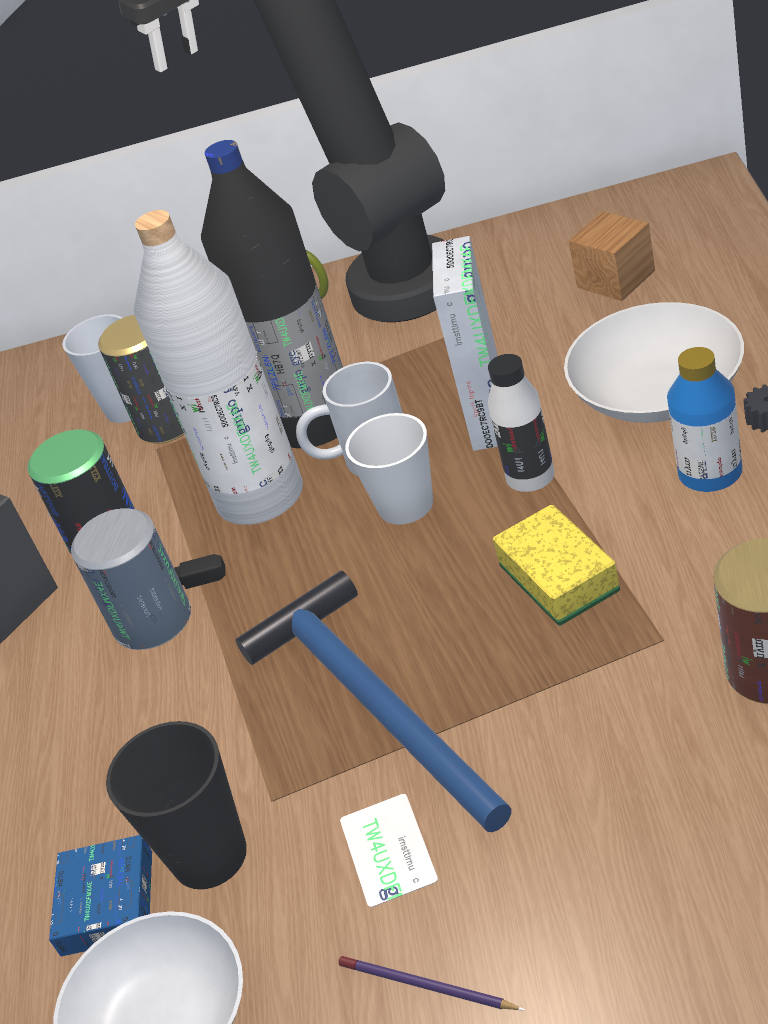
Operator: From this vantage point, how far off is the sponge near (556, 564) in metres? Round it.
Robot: The depth is 1.2 m.
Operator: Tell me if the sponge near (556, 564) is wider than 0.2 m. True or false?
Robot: False.
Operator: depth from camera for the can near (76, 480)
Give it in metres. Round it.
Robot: 1.4 m or so.
